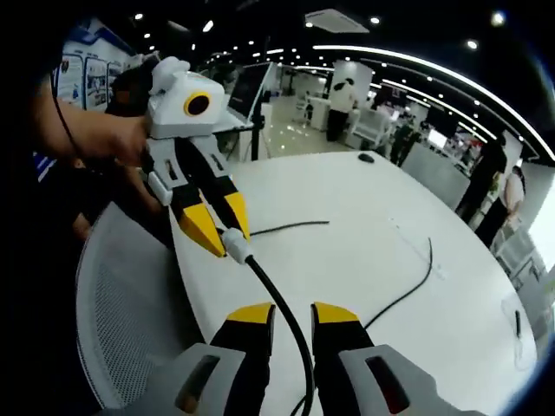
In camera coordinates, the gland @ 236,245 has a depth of 14 centimetres.
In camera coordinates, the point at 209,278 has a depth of 31 centimetres.
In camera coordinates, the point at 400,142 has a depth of 214 centimetres.
